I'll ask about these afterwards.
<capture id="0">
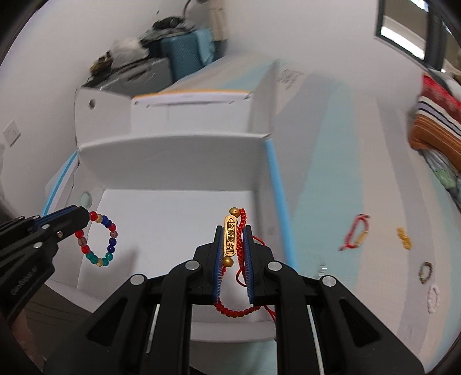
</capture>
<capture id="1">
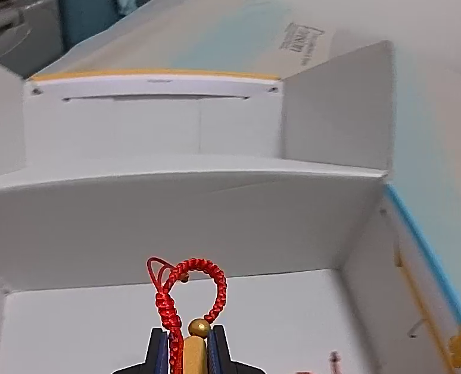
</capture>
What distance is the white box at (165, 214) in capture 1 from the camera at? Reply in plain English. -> The camera's distance to the white box at (165, 214) in capture 1 comes out to 263 mm.
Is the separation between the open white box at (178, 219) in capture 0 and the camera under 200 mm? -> no
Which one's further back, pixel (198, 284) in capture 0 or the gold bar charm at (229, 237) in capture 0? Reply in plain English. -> Seen from the camera, of pixel (198, 284) in capture 0 and the gold bar charm at (229, 237) in capture 0 the further one is the gold bar charm at (229, 237) in capture 0.
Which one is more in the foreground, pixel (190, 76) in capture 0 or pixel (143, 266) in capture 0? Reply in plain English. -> In the depth comparison of pixel (190, 76) in capture 0 and pixel (143, 266) in capture 0, the closer one is pixel (143, 266) in capture 0.
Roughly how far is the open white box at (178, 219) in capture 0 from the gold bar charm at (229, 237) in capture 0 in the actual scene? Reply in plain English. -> The 3D distance between the open white box at (178, 219) in capture 0 and the gold bar charm at (229, 237) in capture 0 comes to 189 mm.
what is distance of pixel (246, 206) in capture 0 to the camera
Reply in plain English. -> The camera is separated from pixel (246, 206) in capture 0 by 302 mm.
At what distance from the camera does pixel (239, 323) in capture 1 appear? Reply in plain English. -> The estimated depth of pixel (239, 323) in capture 1 from the camera is 294 mm.
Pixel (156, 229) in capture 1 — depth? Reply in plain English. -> The camera's distance to pixel (156, 229) in capture 1 comes out to 270 mm.
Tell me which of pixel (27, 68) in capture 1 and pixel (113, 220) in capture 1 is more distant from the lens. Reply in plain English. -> Between pixel (27, 68) in capture 1 and pixel (113, 220) in capture 1, the greater distance from the camera belongs to pixel (27, 68) in capture 1.
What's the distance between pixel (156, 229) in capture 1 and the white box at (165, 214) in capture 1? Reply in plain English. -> The white box at (165, 214) in capture 1 lies at a distance from pixel (156, 229) in capture 1 of about 15 mm.
